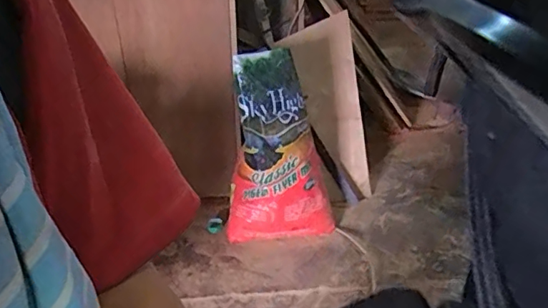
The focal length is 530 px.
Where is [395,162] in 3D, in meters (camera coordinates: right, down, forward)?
(0.540, 0.037, 2.346)

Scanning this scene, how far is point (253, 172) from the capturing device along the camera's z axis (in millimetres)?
1777

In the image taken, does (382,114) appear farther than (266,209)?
Yes

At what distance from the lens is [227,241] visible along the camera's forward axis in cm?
191.8

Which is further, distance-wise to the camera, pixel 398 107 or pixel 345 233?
pixel 398 107

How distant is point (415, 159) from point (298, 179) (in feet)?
2.41

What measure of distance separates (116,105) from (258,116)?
4.488ft

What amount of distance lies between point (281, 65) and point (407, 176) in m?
0.80

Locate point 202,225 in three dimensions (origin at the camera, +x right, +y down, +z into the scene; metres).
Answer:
(-0.269, 0.269, 1.970)

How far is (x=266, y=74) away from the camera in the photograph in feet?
5.69

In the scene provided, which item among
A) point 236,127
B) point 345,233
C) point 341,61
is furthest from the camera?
point 341,61

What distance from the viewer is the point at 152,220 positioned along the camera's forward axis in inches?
15.51

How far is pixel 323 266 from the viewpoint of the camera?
6.085ft

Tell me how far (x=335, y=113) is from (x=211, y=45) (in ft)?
2.16

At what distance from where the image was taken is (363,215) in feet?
6.72

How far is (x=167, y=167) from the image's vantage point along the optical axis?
40.2 cm

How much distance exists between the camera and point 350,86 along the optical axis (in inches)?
84.67

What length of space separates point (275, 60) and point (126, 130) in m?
1.41

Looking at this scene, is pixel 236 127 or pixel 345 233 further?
pixel 345 233

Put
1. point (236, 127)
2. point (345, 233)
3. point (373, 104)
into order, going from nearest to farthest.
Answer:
point (236, 127)
point (345, 233)
point (373, 104)

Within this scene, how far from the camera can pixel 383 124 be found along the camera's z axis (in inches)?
95.24

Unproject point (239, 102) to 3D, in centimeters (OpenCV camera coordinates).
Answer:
(-11.5, -17.2, 174.3)

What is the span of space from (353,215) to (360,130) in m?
0.35
